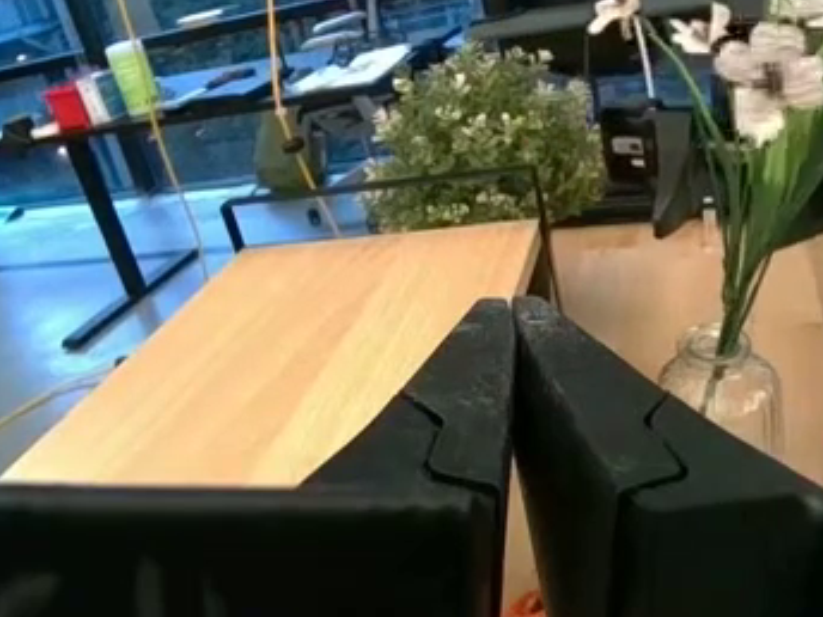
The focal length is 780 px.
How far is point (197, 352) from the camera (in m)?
0.395
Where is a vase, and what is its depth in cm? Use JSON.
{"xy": [723, 386], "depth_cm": 39.6}
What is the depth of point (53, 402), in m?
2.638
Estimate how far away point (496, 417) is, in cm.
7.0
